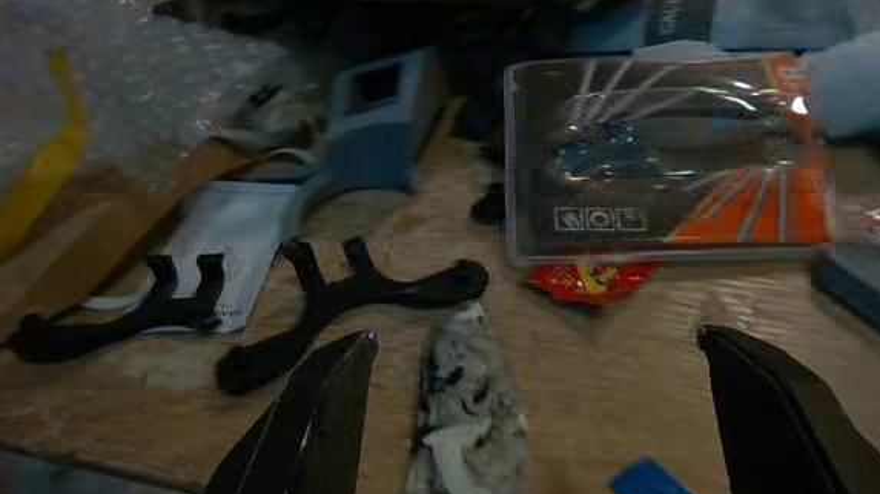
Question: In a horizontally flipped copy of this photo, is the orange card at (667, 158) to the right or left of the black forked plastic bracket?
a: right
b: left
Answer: b: left

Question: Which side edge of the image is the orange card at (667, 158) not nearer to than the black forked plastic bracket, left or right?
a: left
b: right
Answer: a: left

